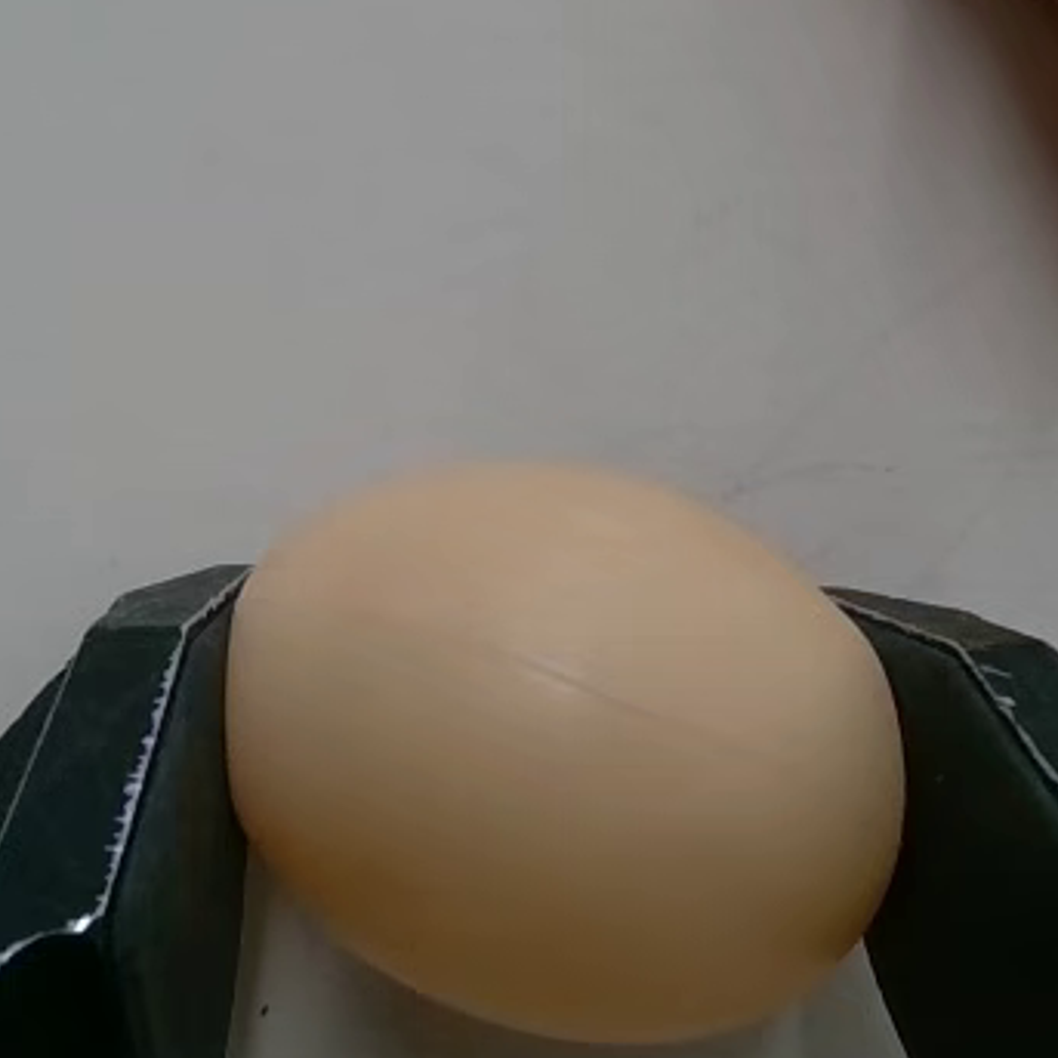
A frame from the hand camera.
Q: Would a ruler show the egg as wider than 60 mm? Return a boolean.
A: False
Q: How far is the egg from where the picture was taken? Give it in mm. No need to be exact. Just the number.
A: 71
